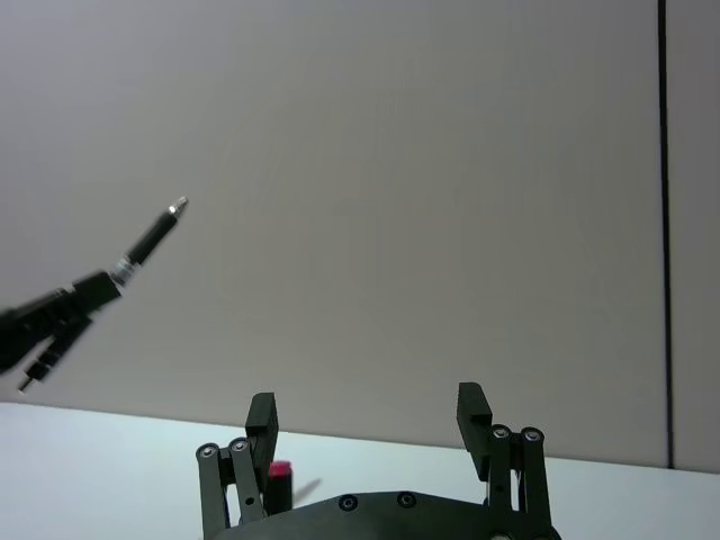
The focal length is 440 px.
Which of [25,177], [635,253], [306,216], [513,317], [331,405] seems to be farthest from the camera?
[25,177]

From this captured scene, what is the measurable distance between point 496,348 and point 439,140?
0.18m

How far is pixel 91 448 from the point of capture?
0.54 m

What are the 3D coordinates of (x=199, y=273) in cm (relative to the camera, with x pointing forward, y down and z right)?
(49.6, 0.4, -17.6)

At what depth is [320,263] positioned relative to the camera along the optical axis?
0.43 metres

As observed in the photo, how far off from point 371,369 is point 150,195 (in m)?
0.31

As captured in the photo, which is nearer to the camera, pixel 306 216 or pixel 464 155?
pixel 464 155

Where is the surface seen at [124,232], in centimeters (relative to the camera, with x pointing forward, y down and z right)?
(52.2, -4.5, -27.5)

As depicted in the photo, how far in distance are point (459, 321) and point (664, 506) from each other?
20.3 cm

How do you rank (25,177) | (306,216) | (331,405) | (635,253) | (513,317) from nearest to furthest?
(635,253)
(513,317)
(306,216)
(331,405)
(25,177)

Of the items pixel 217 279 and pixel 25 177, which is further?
pixel 25 177

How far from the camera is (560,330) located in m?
0.35

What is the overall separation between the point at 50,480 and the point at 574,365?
56.8 centimetres

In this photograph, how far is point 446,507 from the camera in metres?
0.10

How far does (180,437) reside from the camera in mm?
532

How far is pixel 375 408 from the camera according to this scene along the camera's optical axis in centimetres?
46.1

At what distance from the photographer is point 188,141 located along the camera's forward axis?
0.44 meters

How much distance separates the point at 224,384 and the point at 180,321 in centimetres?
9.3

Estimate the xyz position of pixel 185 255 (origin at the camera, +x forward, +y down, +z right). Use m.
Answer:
(0.495, -0.016, -0.192)

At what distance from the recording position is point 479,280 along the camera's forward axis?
0.37m

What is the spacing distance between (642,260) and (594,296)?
42 mm

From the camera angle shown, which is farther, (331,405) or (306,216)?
(331,405)

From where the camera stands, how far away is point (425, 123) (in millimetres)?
342
